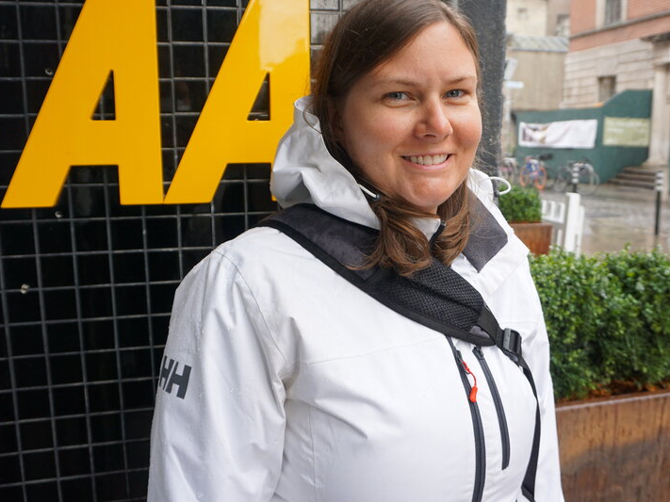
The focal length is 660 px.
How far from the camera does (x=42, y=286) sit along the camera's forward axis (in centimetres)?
267

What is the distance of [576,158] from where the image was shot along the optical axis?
897 inches

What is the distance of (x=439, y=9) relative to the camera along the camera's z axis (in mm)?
1362

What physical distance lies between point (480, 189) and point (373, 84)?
543mm

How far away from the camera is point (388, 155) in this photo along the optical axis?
4.54ft

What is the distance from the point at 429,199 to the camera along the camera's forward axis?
1.42 meters

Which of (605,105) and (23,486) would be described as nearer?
(23,486)

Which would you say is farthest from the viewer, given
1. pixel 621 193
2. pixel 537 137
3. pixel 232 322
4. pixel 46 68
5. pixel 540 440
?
pixel 537 137

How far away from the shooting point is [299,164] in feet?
4.64

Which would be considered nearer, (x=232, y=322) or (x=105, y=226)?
(x=232, y=322)

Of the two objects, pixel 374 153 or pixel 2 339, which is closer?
pixel 374 153

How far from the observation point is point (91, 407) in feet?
9.18

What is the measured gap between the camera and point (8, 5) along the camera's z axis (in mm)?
2477

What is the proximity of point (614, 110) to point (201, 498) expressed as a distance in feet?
77.3

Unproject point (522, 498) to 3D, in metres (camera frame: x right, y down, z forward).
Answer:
(0.47, 0.62, 1.65)

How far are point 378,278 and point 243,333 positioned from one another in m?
0.30

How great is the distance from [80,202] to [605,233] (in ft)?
37.2

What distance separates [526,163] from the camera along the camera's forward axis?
828 inches

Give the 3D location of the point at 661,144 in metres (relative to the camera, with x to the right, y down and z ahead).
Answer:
(10.95, -3.58, 21.86)

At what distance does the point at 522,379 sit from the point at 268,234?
0.64 meters

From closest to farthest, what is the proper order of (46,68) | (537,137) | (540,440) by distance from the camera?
(540,440), (46,68), (537,137)

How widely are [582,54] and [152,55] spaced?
28092 millimetres

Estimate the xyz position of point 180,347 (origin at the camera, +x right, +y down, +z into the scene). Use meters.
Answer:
(-0.30, 0.18, 1.29)
